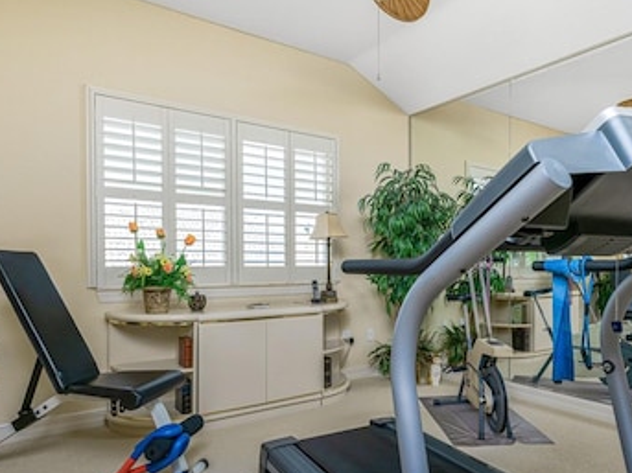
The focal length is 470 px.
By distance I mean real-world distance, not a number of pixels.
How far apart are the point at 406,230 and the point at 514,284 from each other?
109 centimetres

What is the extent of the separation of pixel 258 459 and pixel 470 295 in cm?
209

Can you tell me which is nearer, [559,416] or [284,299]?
[559,416]

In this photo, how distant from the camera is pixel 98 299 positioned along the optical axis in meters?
3.49

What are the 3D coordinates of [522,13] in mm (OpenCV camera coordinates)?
(1479, -1566, 3244)

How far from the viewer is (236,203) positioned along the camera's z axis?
159 inches

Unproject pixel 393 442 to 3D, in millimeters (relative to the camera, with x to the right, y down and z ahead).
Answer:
(416, 1090, 2339)

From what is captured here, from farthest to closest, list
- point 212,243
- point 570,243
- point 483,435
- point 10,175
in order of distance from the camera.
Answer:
point 212,243
point 10,175
point 483,435
point 570,243

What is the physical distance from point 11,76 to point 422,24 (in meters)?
2.87

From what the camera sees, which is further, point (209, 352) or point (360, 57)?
point (360, 57)

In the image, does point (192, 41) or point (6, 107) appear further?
point (192, 41)

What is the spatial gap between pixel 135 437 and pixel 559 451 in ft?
8.62

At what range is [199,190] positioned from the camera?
3904 millimetres

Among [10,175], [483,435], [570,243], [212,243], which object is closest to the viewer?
[570,243]

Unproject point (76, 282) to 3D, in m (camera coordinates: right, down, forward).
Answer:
(-1.58, 0.34, 3.45)

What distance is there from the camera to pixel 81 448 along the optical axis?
2.97 m

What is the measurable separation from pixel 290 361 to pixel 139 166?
181 centimetres

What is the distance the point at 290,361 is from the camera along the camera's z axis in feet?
11.6

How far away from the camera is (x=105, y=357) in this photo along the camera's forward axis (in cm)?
346

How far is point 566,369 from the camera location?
10.4 feet

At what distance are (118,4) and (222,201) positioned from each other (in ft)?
5.01

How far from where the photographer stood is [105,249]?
11.6 ft

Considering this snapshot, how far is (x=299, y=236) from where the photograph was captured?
4.30m
